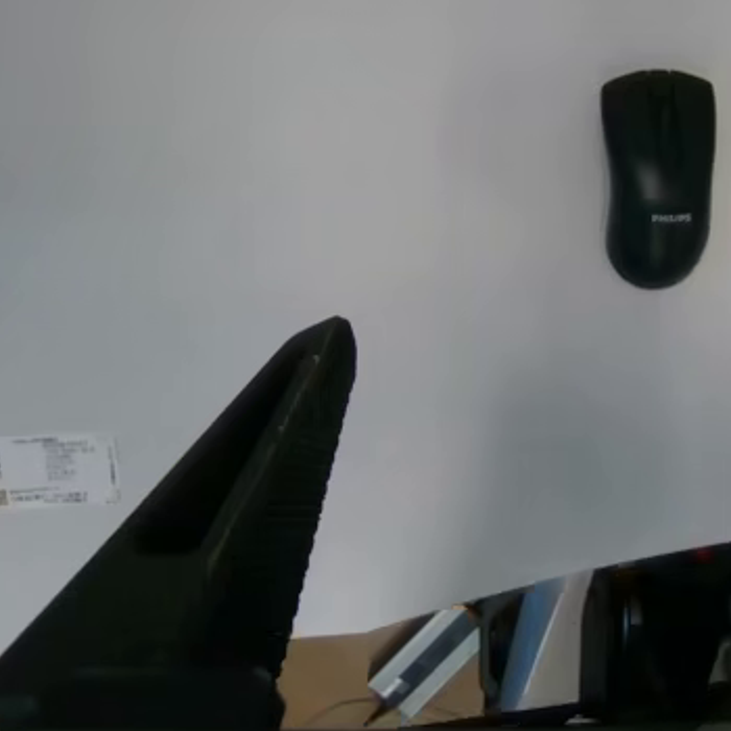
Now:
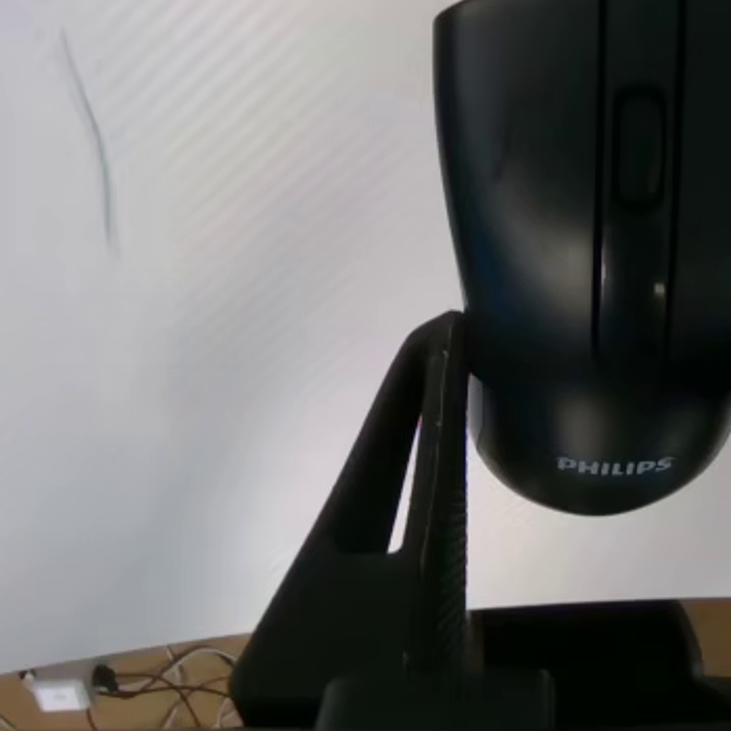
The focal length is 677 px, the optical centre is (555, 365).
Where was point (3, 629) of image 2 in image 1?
[479, 553]
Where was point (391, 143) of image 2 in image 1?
out of view
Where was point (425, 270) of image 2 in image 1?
out of view
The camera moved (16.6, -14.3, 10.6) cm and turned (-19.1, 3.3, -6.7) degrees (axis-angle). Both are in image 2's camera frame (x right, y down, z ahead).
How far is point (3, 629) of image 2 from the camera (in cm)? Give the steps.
Match in image 1: (479, 553)
Lens distortion: too large to triangulate
Estimated depth ≈ 28.6 cm
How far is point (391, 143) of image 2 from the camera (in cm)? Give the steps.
Match in image 1: out of view, so can't triangulate
Estimated depth ≈ 21.8 cm
